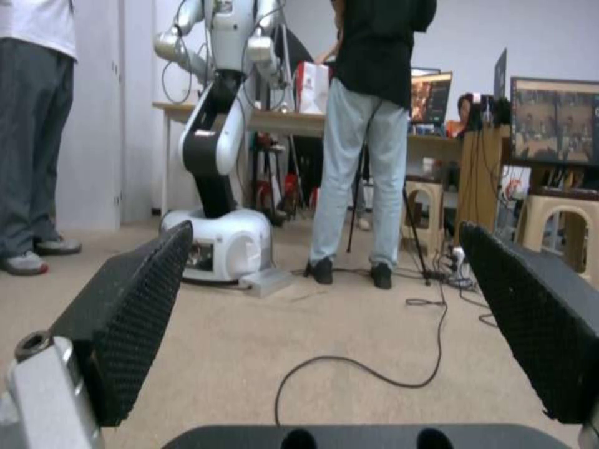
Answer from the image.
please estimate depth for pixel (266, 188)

246.9 cm

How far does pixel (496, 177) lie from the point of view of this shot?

171.3 cm

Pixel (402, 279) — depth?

161.7 cm

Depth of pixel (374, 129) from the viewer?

137.1 cm

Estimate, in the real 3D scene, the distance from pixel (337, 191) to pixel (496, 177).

100.5 cm

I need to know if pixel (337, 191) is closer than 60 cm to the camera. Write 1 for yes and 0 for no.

0

